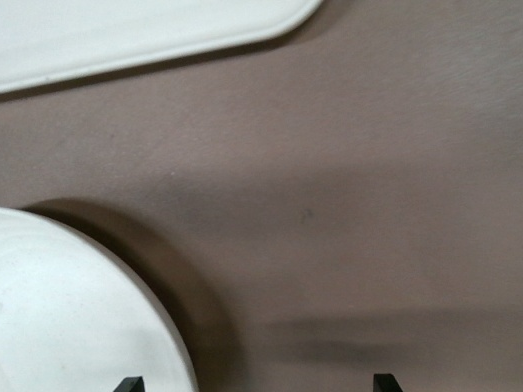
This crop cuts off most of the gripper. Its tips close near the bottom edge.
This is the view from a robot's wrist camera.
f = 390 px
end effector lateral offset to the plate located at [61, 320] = left: 11.6 centimeters
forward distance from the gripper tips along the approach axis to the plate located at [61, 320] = 5.6 centimeters
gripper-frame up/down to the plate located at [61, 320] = up: 0.9 centimeters
